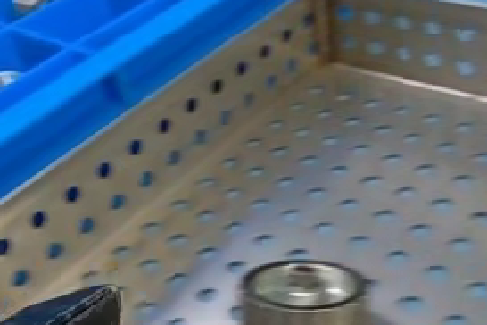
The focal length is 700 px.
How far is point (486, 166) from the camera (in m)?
0.247
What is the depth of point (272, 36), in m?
0.292
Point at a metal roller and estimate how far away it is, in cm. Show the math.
Pixel: (307, 322)
Edges: (243, 320), (370, 320)
Apparent size = 370 - 243 = 127 px
Physical size ≈ 3.3 cm
Distance = focal length · physical size / apparent size = 700 · 3.3 / 127 = 18.2 cm
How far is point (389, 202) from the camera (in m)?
0.243
